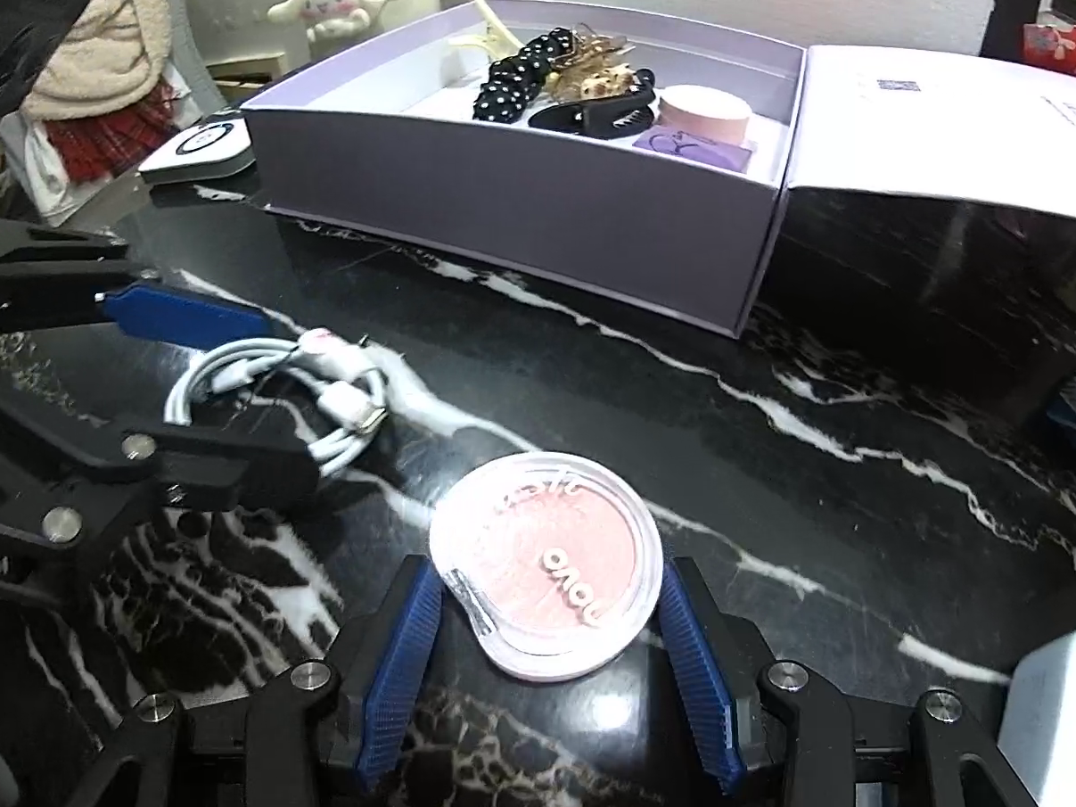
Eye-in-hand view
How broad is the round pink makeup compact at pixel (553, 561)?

That'd be about 4.8cm.

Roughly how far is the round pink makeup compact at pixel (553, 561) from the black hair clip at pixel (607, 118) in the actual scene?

Just about 22.1cm.

